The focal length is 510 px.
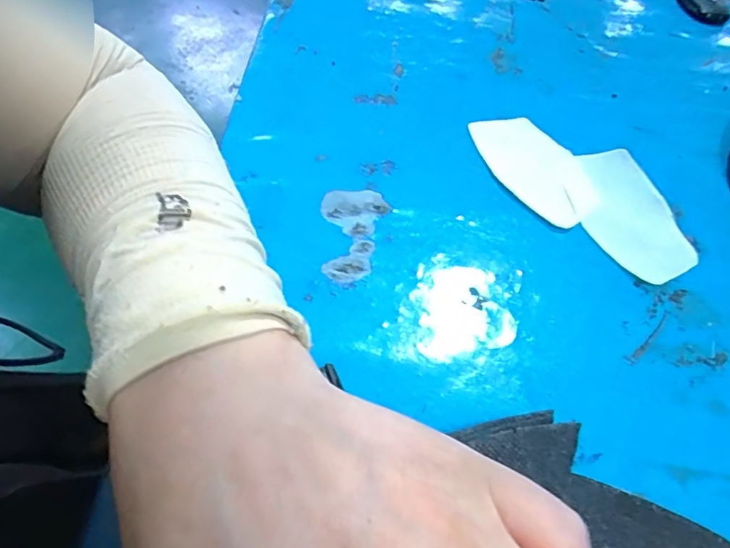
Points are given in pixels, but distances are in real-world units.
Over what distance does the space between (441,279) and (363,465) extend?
0.478 ft

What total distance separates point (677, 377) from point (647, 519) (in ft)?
0.230

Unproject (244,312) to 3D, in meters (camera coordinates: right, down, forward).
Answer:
(-0.034, 0.011, 0.146)

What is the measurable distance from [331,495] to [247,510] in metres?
0.018

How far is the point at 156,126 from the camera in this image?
22.2 centimetres

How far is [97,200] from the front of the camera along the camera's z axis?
0.193m

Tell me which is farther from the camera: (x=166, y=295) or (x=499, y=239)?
(x=499, y=239)

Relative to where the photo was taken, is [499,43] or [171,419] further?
[499,43]

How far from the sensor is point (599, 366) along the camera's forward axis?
0.232 m

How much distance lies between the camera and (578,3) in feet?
1.389

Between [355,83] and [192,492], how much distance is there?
0.297 metres

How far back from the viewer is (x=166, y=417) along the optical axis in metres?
0.127

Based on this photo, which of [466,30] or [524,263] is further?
[466,30]

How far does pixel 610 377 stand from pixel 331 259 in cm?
14.2

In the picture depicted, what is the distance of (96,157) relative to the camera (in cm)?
20.7

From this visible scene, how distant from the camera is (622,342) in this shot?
23.8cm

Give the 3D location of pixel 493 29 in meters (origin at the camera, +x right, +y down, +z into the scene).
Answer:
(0.102, -0.194, 0.396)

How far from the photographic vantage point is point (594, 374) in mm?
230

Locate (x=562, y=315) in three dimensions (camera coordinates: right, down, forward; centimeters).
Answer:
(9.6, 2.0, 24.6)

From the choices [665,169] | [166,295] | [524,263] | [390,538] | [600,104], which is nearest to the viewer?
[390,538]

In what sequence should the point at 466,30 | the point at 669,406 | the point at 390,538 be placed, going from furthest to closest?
the point at 466,30 > the point at 669,406 > the point at 390,538

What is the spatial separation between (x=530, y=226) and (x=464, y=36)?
0.638 ft

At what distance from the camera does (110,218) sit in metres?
0.181
